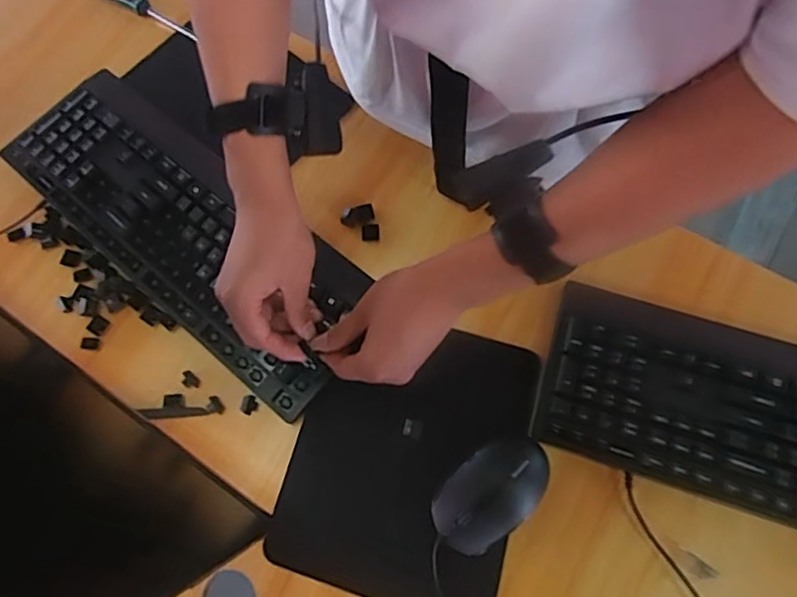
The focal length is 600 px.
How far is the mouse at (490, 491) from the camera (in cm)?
50.5
